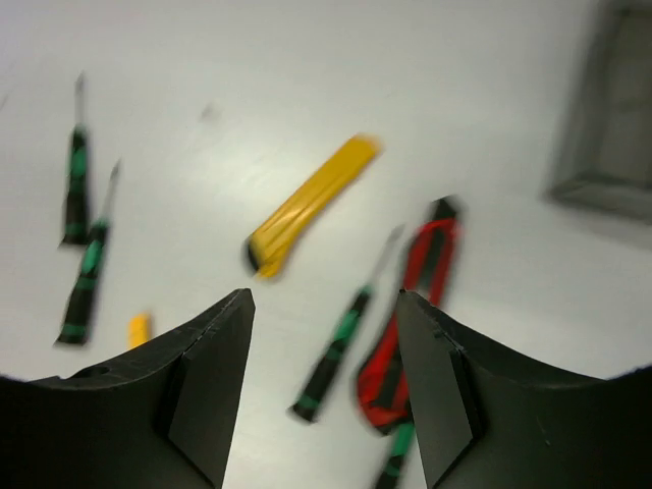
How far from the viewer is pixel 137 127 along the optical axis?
0.33 meters

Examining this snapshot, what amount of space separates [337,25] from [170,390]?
12.56 inches

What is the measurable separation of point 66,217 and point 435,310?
12.48 inches

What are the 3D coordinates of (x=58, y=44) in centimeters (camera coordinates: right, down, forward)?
(-23.6, -17.8, 35.4)

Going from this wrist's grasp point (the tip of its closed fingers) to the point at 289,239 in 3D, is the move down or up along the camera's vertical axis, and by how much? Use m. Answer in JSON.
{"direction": "up", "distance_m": 0.023}

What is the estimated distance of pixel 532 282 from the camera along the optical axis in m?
0.27

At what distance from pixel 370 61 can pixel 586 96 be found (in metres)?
0.16

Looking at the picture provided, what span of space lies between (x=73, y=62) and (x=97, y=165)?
0.10 m

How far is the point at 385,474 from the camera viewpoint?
10.44 inches

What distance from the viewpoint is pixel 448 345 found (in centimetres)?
8.9

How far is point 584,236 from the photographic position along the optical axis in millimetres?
271

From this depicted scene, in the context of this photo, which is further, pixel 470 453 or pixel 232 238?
pixel 232 238

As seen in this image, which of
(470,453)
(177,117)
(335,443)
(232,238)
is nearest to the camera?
(470,453)

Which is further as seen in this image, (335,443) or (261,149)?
(261,149)

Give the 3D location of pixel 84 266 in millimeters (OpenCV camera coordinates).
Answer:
(-189, 19, 316)

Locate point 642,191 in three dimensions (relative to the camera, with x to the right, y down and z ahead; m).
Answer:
(0.185, -0.030, 0.230)

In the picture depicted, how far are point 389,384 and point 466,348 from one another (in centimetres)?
19.2

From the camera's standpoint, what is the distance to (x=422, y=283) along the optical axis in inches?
10.89

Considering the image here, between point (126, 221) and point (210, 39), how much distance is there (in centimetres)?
16.6

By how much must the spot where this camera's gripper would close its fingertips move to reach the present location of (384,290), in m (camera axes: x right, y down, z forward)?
(0.044, 0.013, 0.136)

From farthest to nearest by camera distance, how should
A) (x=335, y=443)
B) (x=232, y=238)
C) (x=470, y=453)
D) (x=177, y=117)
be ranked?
(x=177, y=117), (x=232, y=238), (x=335, y=443), (x=470, y=453)

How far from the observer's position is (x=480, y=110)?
293mm

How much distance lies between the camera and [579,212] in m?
0.27

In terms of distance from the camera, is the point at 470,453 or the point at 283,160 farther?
the point at 283,160

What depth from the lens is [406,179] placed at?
293 millimetres

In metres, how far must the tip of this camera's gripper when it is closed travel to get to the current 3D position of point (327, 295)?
0.14

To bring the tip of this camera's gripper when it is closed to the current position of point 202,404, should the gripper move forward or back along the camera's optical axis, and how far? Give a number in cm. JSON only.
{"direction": "back", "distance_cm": 5.8}
